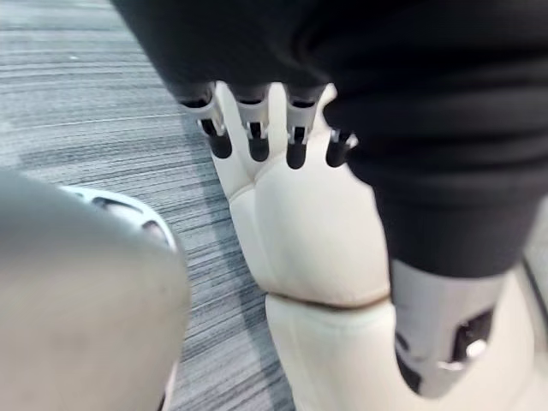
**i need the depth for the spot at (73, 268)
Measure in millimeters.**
136 mm.

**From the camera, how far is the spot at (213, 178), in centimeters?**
61.6 cm.

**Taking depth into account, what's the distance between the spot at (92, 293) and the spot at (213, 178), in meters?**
0.494 m.

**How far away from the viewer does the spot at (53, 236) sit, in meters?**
0.134 m.

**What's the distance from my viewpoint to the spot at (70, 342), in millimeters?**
128 mm.

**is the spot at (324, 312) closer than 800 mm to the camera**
Yes.

